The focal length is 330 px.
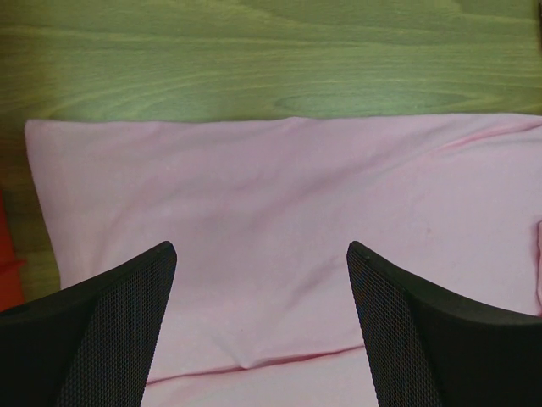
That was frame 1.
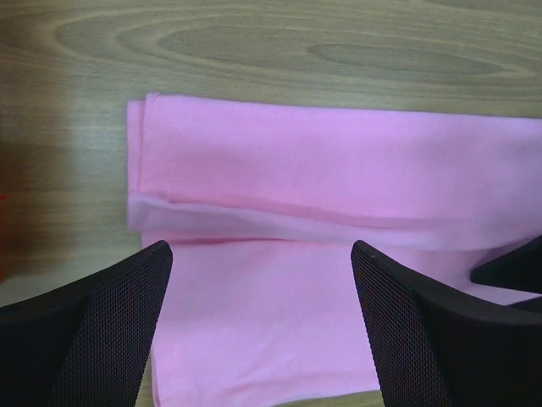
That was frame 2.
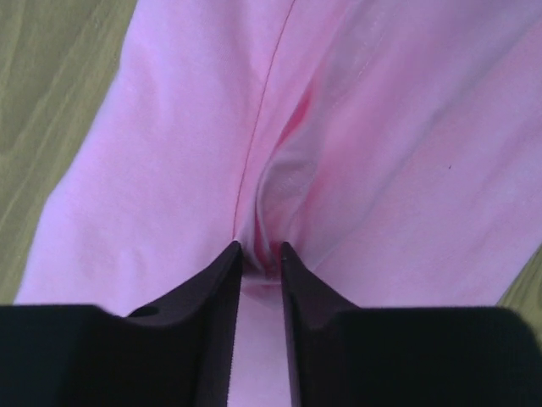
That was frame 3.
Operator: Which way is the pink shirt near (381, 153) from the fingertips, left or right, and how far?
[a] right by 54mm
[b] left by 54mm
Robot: [a]
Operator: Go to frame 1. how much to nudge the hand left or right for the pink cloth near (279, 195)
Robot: Right by 11mm.
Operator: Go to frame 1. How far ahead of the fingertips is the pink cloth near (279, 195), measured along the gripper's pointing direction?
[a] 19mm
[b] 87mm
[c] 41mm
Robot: [b]
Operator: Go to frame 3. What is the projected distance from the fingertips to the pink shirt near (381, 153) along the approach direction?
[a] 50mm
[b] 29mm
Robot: [b]
